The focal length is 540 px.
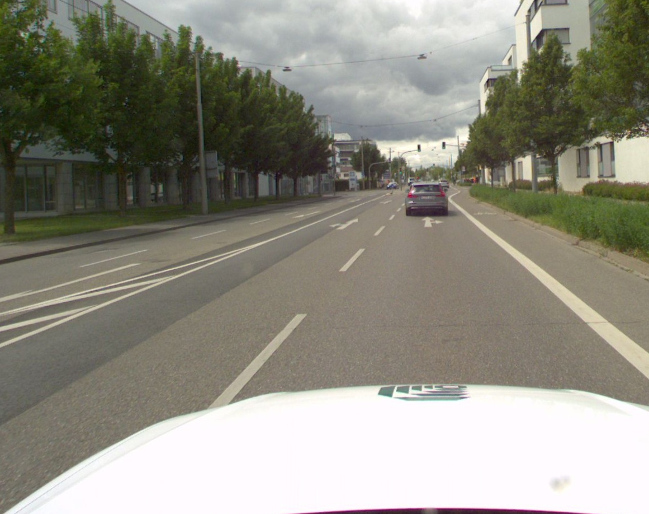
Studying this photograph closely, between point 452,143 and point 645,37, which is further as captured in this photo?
point 452,143

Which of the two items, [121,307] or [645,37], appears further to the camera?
[645,37]

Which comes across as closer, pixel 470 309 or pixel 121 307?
pixel 470 309

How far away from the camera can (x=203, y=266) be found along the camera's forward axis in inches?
441

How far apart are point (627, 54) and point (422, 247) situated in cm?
574

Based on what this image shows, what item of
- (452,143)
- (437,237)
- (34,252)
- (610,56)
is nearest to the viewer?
(610,56)

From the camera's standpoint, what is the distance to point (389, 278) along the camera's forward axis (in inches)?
329

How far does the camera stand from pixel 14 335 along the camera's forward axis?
690 cm

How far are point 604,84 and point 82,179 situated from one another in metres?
35.4

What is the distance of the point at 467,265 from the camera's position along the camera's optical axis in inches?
360

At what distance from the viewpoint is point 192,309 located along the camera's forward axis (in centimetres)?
724

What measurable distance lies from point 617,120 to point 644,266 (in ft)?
13.6

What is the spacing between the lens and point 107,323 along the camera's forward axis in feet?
22.9

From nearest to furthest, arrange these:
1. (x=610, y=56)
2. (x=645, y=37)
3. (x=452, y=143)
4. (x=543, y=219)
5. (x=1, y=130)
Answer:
(x=645, y=37) < (x=610, y=56) < (x=543, y=219) < (x=1, y=130) < (x=452, y=143)

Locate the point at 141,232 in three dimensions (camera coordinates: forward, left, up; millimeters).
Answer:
(22700, 6902, 1056)

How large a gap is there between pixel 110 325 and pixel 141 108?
22.9 metres

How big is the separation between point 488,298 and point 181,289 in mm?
4593

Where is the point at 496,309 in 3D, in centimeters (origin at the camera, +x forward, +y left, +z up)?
(620, -202, -60)

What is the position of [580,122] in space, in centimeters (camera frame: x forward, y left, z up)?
(1976, -1020, 517)

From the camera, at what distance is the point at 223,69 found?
137 feet

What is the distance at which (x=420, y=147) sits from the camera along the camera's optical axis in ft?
236

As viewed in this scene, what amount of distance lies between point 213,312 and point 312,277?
2116 millimetres

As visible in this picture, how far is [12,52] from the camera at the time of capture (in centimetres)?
2038
